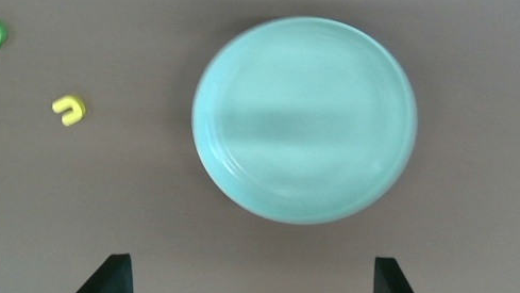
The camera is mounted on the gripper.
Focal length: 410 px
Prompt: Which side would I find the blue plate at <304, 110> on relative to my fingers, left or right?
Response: Right

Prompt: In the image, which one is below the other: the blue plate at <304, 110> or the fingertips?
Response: The fingertips

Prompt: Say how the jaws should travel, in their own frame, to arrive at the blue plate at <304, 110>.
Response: Right: 3.1 cm, up: 4.1 cm and forward: 22.3 cm

